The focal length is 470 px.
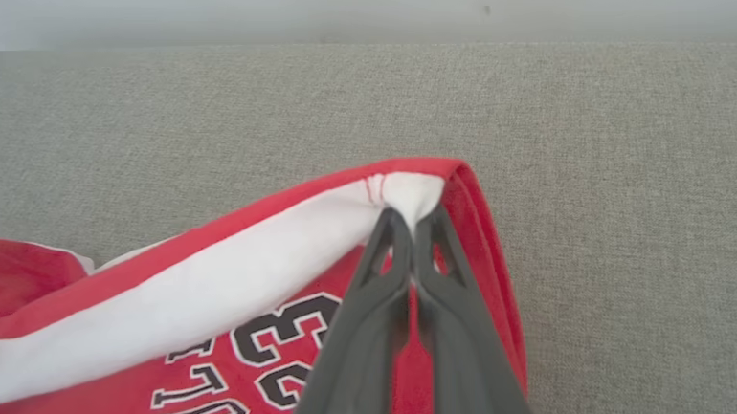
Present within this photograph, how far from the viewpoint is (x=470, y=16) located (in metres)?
0.393

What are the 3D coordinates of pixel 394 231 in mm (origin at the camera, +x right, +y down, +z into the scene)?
(5, 5, 93)

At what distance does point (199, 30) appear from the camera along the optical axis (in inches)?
20.35

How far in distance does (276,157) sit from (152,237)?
7.1 cm

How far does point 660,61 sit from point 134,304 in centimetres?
25.6

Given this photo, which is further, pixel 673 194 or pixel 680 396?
pixel 673 194

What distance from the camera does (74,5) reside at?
0.541 metres

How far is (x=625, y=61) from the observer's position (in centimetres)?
23.2

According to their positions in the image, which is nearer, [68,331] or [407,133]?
[68,331]

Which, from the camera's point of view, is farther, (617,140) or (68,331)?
(617,140)

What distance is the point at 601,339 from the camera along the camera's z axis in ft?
0.558

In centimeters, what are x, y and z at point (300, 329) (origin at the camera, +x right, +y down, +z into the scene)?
(-1.8, 3.3, 13.3)

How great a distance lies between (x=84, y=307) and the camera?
142 millimetres

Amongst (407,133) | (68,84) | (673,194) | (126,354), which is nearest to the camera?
(126,354)

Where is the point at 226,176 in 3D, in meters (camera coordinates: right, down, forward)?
(-0.074, -0.017, 0.257)

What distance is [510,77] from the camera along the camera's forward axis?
24.7 cm

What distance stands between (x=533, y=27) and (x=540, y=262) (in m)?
0.276

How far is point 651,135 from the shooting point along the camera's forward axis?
20.3 cm

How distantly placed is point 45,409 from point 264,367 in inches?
3.55

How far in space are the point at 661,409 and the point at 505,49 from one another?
0.196 metres

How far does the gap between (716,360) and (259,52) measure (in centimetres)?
30.0

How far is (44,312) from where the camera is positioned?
15.0 cm

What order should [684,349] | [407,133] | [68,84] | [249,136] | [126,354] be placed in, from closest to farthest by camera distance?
[126,354] → [684,349] → [407,133] → [249,136] → [68,84]
